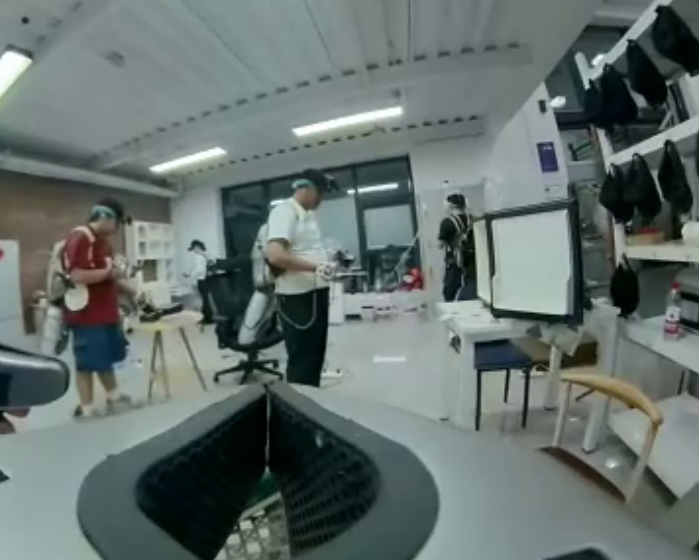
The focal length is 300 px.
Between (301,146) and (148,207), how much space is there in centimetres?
301.2

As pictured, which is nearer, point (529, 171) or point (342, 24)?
point (342, 24)

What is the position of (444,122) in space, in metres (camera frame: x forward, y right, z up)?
(4.382, 1.594, 2.385)

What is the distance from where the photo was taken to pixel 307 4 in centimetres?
162.7

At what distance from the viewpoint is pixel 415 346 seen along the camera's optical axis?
11.233 feet

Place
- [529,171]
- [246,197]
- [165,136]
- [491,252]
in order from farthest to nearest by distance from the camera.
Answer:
[246,197], [529,171], [165,136], [491,252]

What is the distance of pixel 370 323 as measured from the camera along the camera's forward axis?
14.995 ft

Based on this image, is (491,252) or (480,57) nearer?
(491,252)

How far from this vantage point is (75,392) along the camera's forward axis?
6.496ft

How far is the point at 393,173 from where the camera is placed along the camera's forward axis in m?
4.800

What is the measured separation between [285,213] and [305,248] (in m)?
0.240

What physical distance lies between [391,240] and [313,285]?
3.409 m

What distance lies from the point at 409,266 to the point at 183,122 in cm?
396.6

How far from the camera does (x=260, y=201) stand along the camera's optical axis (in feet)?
15.989

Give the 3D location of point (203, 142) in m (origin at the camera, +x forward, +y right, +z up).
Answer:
(3.628, -2.041, 1.991)

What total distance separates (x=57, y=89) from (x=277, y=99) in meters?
2.305

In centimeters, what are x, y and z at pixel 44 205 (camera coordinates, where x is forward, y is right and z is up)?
(253.4, -399.9, 90.9)

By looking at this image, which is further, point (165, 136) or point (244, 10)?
point (165, 136)

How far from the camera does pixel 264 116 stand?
2.913m

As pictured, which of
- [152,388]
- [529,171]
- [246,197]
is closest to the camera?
[152,388]

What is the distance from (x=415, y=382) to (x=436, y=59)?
9.900 feet

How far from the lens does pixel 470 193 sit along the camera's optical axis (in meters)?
4.217

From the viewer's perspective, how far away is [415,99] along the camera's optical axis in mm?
3467
